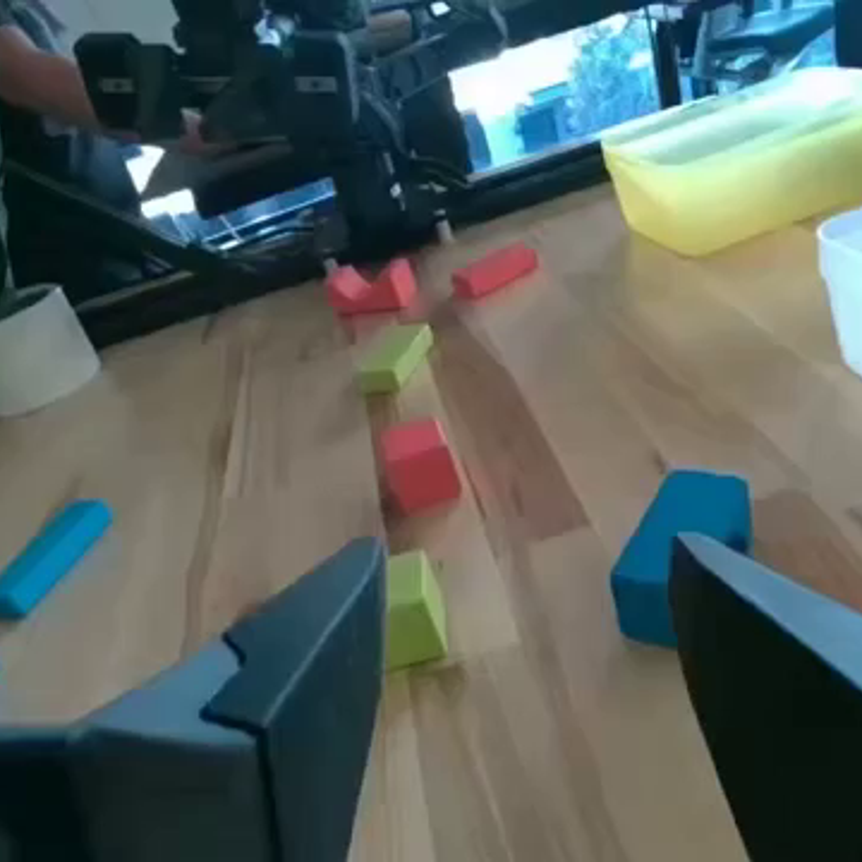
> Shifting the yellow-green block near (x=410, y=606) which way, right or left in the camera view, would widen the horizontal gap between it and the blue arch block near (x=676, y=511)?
left
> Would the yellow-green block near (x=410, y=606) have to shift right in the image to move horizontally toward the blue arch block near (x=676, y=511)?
yes
